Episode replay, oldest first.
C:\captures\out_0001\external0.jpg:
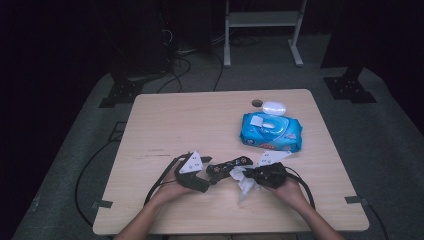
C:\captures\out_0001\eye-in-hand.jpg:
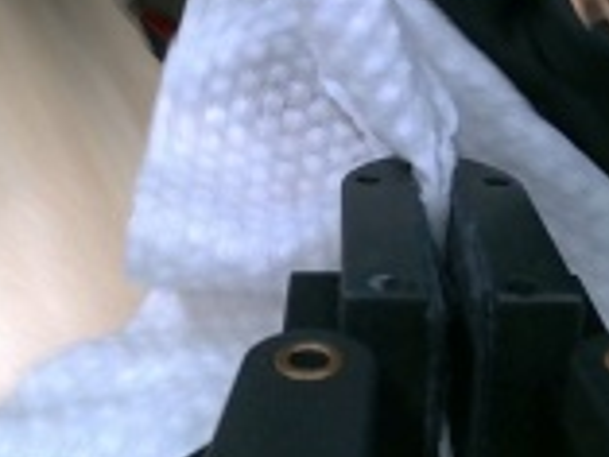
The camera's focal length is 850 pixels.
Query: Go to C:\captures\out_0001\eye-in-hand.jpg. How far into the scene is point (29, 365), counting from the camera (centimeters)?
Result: 14.3 centimetres
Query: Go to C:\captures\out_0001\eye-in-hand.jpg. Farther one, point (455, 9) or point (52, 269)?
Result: point (52, 269)
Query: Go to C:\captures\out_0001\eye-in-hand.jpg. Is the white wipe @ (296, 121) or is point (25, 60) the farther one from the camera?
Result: point (25, 60)
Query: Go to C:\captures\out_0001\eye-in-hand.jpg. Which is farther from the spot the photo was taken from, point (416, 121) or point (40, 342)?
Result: point (40, 342)
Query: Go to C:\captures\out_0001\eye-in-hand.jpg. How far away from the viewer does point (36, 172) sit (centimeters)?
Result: 16.5 centimetres
